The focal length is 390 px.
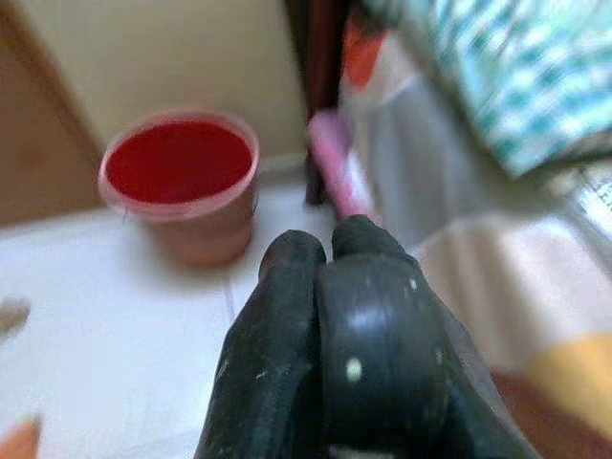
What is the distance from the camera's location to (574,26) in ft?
1.051

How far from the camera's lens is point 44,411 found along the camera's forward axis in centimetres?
77.6

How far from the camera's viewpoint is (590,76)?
0.307m

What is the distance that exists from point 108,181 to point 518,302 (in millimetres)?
712

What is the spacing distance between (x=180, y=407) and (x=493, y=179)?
2.340ft

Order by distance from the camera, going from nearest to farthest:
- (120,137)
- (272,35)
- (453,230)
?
(453,230) < (272,35) < (120,137)

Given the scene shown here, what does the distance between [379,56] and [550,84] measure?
0.824 ft

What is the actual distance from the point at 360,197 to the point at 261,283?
57.2 centimetres

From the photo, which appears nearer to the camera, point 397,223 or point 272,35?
point 397,223

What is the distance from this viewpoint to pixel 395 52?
48.3 centimetres

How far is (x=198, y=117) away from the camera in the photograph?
0.830m

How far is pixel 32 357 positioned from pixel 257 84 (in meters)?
0.751

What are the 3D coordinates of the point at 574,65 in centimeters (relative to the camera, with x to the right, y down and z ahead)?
(21.1, -12.6, 30.8)

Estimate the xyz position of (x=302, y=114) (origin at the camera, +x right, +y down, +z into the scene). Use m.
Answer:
(-0.010, -0.256, 0.901)

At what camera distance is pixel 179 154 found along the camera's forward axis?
2.888ft

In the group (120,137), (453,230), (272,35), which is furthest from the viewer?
(120,137)

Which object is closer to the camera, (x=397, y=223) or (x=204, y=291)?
(x=397, y=223)

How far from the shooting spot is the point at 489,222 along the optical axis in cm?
37.4

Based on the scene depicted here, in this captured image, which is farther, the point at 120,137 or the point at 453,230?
the point at 120,137

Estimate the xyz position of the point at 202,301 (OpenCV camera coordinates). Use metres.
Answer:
(-0.236, 0.172, 0.883)

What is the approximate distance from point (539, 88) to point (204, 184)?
77.8 centimetres

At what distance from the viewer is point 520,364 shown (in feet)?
1.179

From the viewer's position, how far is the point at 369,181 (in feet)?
2.001
